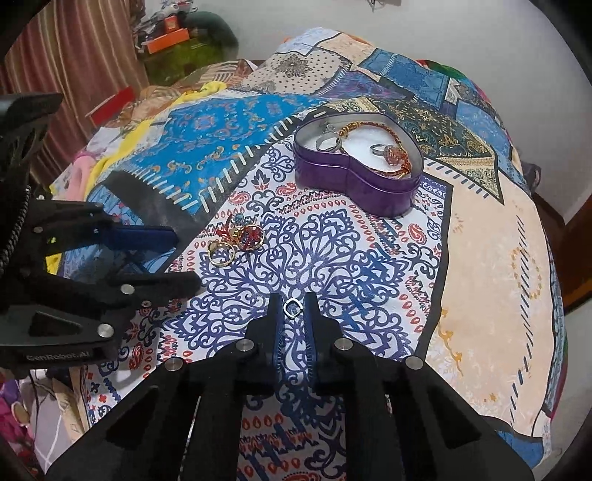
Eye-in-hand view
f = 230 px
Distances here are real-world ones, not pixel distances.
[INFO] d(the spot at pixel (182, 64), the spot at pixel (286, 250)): 1641 mm
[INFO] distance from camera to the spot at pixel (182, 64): 1033 mm
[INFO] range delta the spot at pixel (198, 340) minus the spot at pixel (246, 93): -335 mm
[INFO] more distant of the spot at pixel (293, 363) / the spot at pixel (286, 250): The spot at pixel (286, 250)
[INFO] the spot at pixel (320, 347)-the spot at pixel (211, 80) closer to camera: The spot at pixel (320, 347)
